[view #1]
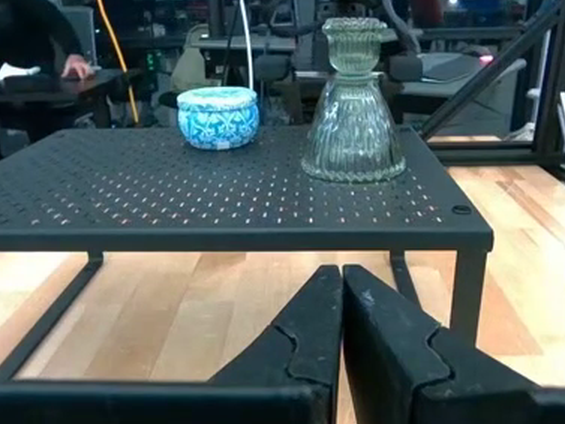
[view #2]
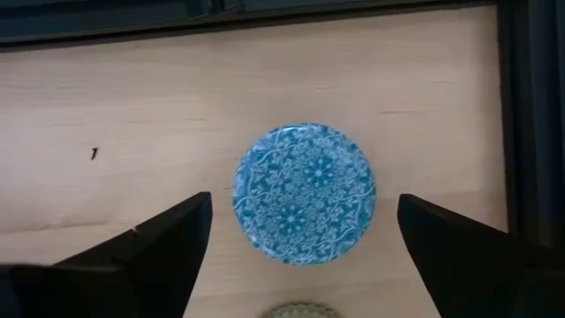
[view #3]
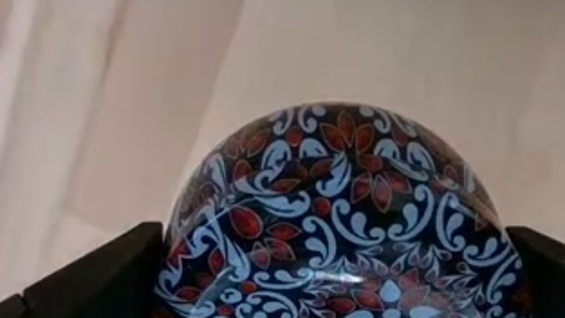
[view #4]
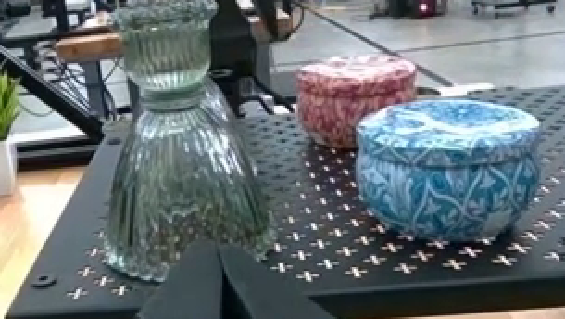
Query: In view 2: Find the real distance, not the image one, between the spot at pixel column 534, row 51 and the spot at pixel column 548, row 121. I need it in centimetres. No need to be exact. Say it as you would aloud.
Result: four centimetres
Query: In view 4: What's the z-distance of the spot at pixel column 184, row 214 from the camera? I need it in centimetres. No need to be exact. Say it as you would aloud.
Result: twenty-one centimetres
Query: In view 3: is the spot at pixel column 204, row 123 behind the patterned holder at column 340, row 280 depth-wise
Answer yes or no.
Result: yes
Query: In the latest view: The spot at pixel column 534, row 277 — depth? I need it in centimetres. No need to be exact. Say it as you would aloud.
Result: twenty centimetres
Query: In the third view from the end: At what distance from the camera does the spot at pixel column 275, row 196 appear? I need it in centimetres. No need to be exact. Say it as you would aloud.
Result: twelve centimetres
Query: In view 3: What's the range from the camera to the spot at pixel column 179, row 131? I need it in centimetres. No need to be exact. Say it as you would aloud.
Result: twenty-seven centimetres
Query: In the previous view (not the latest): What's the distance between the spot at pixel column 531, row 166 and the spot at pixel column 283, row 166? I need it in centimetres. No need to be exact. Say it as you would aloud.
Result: twenty-three centimetres
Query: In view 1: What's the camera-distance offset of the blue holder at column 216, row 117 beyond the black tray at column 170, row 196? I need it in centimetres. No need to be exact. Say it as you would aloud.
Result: eight centimetres
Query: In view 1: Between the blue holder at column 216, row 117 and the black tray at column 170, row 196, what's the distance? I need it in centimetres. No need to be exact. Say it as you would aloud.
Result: ten centimetres
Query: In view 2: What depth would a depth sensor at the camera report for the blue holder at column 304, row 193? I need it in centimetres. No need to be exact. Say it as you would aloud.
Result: twelve centimetres
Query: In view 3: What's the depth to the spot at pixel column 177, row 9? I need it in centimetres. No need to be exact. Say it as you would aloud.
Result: twenty-six centimetres
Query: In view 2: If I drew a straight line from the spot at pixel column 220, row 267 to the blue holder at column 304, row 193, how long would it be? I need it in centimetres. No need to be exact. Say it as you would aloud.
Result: eight centimetres
